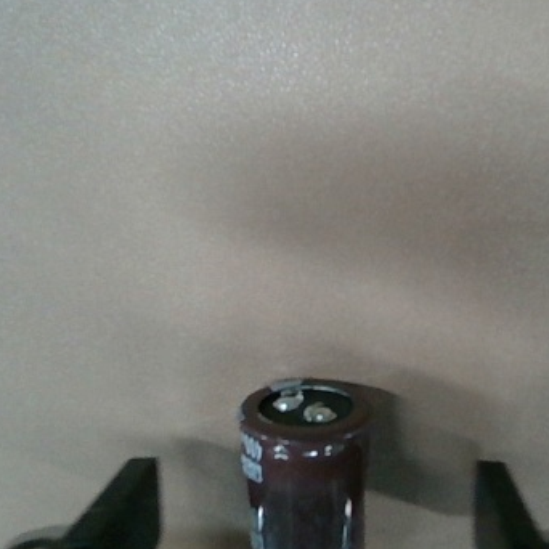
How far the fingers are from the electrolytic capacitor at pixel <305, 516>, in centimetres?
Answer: 3.8 cm
